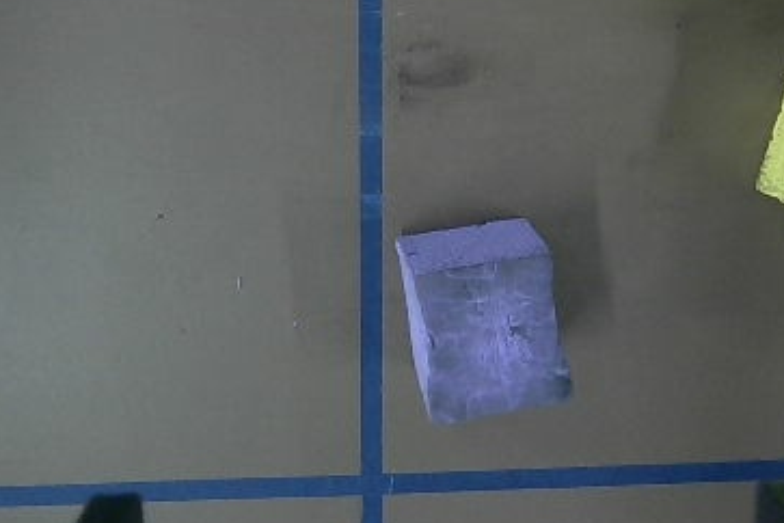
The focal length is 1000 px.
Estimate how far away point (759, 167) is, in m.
0.443
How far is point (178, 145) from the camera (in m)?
0.429
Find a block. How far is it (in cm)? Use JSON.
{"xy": [480, 284], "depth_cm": 38.5}
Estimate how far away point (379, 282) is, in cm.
44.3
